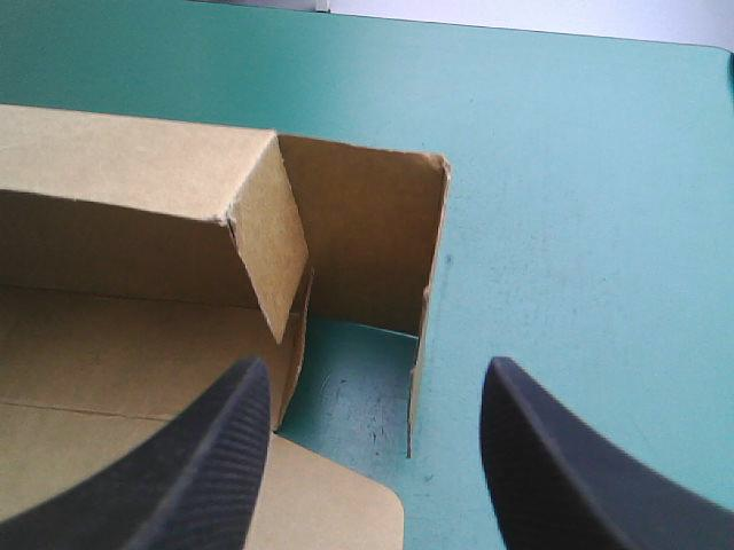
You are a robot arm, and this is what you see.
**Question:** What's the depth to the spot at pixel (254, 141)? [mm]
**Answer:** Approximately 315 mm

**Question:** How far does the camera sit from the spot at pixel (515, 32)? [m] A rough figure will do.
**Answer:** Approximately 0.70 m

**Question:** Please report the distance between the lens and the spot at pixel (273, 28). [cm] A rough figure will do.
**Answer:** Approximately 70 cm

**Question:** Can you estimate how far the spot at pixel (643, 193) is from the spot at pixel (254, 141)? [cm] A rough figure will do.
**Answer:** Approximately 40 cm

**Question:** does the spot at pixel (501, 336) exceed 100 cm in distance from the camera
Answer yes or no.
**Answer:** No

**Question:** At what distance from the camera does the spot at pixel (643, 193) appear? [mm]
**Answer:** Approximately 549 mm

